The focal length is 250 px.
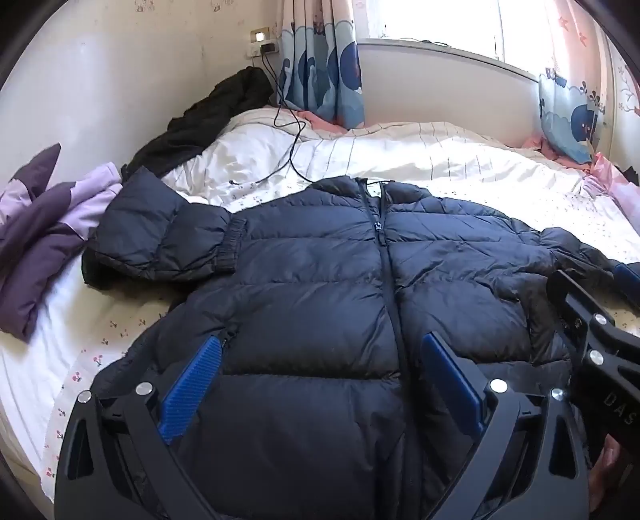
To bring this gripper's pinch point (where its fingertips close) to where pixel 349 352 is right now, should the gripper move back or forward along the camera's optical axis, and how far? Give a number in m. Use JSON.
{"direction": "forward", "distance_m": 0.042}

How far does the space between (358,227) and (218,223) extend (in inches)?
7.91

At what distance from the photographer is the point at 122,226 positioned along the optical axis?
222mm

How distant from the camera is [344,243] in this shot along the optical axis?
31.5 cm

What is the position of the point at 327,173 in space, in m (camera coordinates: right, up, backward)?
(0.016, 0.245, -0.609)

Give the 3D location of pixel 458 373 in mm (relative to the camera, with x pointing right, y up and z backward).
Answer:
(50, -38, -74)

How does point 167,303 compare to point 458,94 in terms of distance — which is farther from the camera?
point 458,94

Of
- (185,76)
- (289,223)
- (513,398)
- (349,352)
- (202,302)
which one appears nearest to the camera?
(513,398)

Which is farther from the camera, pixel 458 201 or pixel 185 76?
pixel 185 76

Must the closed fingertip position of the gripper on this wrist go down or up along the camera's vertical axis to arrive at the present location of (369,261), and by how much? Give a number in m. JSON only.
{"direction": "up", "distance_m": 0.042}

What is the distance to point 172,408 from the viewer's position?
61mm

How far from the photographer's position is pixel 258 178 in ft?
1.974

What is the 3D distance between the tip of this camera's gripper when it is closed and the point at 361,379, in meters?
0.061

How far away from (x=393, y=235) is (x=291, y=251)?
15.0cm

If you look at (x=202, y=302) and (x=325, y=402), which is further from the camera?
(x=202, y=302)

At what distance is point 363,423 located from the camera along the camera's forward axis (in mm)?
131

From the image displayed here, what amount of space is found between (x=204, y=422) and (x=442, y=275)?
0.270 meters

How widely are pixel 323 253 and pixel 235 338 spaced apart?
0.467 ft

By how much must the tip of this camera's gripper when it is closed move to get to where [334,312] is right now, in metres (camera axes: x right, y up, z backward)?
(0.012, -0.002, -0.075)

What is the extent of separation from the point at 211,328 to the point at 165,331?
0.171ft

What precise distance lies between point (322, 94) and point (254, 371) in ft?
3.133

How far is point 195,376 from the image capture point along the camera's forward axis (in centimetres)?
8.2

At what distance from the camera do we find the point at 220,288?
0.243m

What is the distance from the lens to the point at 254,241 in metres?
0.319

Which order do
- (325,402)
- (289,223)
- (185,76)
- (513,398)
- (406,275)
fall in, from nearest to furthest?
(513,398)
(325,402)
(406,275)
(289,223)
(185,76)

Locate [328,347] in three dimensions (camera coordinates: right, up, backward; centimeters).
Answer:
(0.6, -5.8, -17.6)

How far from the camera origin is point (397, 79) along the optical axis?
0.747 m
